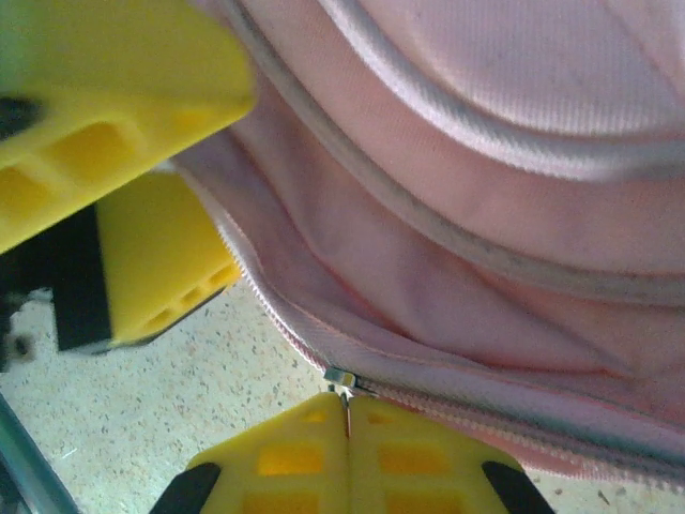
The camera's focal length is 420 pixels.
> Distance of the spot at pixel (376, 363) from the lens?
10.1 centimeters
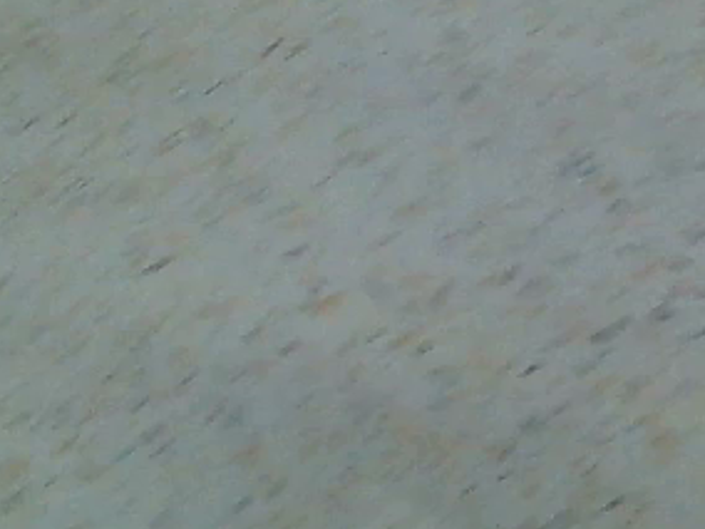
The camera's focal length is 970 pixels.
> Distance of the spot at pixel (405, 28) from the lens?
23.3 centimeters
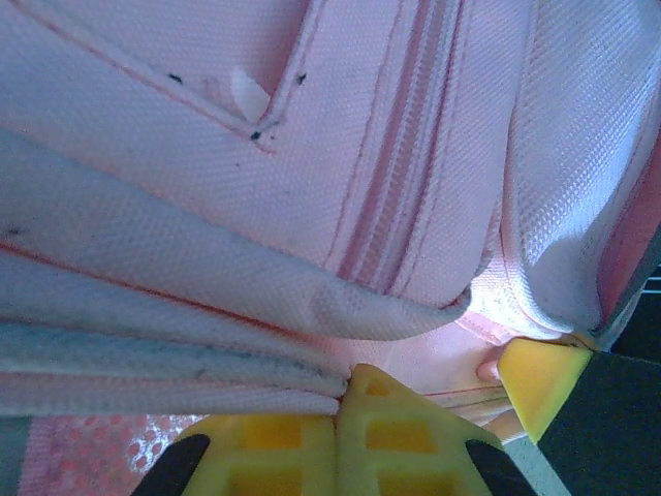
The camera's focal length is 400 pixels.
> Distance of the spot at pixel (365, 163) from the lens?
7.1 centimeters
